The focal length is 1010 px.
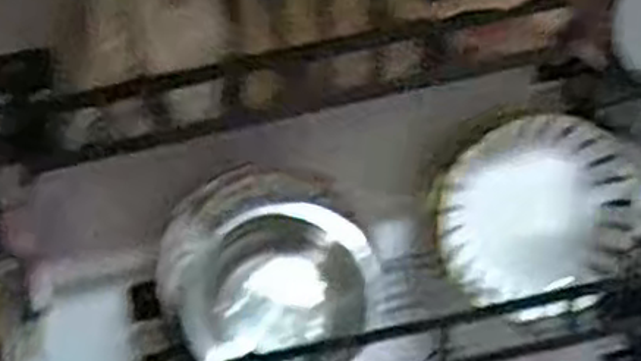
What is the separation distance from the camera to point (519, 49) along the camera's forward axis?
781 millimetres

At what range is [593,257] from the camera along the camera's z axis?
906 millimetres

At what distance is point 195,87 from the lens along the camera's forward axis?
72.9 cm

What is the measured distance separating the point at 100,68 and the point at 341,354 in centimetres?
29.3

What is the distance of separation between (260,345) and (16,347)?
19.3cm

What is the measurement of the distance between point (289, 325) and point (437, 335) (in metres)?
0.125

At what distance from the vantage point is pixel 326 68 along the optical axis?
763mm

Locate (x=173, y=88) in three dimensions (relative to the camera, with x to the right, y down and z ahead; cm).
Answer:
(-10.5, -6.5, 71.9)

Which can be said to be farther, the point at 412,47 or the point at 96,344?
the point at 96,344

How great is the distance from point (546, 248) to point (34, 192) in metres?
0.441

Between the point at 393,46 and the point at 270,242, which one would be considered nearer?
the point at 393,46

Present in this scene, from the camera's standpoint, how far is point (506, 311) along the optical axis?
866mm

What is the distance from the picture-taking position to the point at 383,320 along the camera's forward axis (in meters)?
0.836

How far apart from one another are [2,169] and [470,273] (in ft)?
1.321

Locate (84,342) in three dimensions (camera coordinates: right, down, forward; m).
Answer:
(-0.205, 0.141, 0.877)

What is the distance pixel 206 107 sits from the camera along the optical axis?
74.0 cm

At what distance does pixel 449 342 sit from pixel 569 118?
0.745 feet

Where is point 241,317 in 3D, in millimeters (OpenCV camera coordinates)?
(-66, 113, 837)

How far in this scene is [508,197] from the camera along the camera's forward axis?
882mm

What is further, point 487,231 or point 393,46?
point 487,231

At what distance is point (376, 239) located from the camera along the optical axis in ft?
2.791
